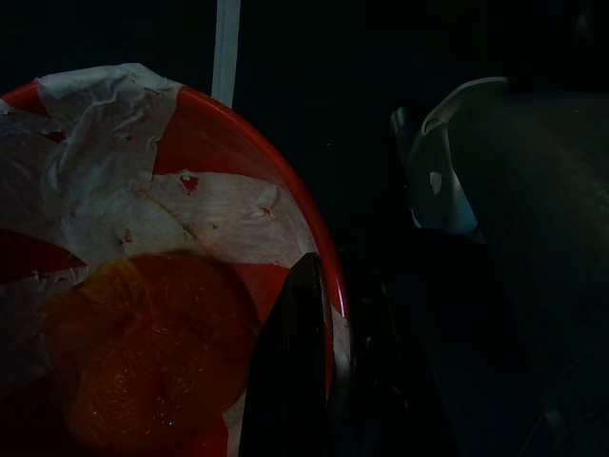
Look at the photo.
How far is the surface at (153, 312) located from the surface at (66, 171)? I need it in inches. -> 2.1 in
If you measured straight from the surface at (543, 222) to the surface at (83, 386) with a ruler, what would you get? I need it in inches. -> 6.8 in
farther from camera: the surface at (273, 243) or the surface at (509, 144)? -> the surface at (509, 144)
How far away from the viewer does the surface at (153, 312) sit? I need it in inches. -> 5.2 in
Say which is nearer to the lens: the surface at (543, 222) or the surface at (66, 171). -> the surface at (66, 171)
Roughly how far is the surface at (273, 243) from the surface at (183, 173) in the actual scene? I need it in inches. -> 1.5 in
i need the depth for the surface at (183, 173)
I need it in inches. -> 5.1 in
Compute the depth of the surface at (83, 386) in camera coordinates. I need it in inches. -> 5.1 in
